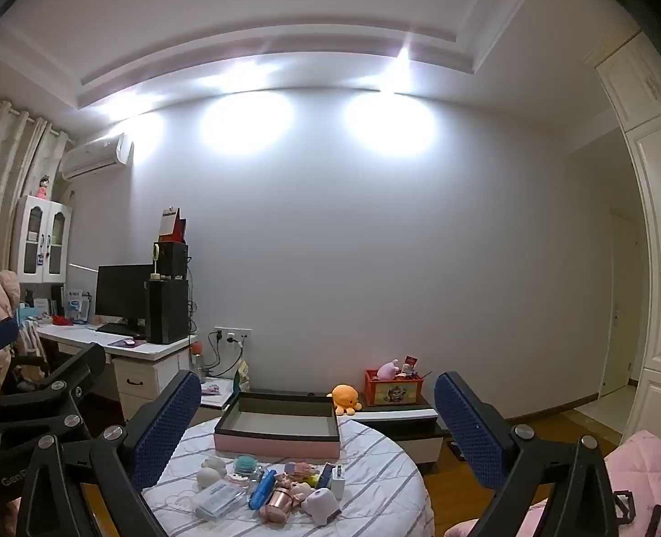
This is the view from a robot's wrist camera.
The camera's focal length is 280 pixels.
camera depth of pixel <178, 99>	67 in
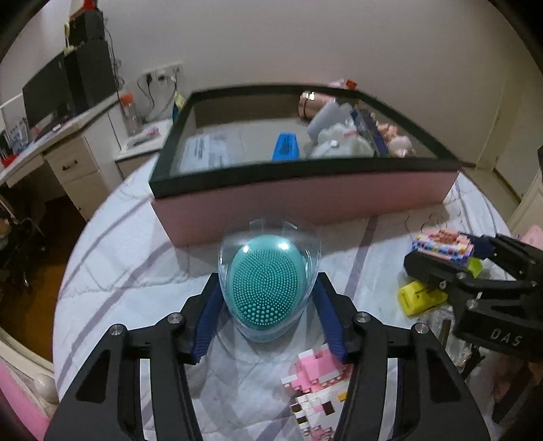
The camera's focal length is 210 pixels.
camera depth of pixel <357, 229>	6 in
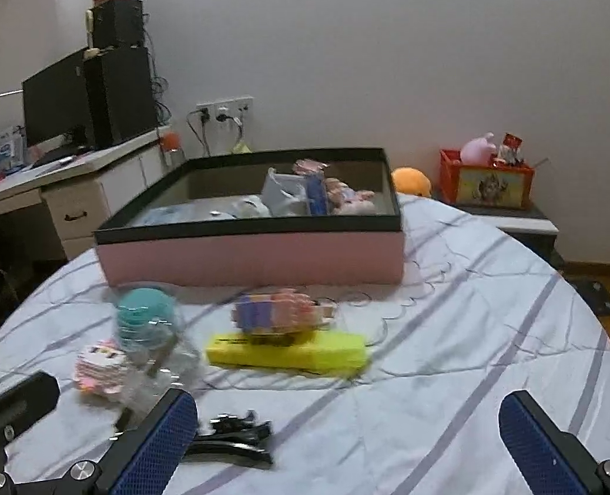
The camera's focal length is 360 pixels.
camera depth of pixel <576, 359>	7 in
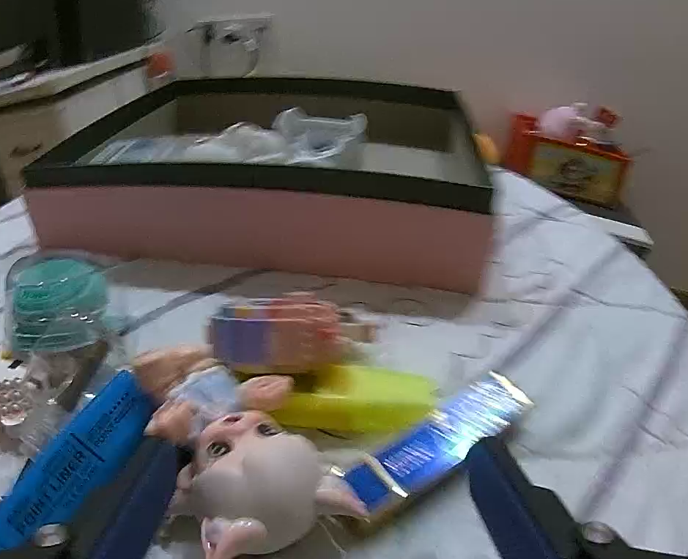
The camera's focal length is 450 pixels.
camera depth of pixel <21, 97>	33 in
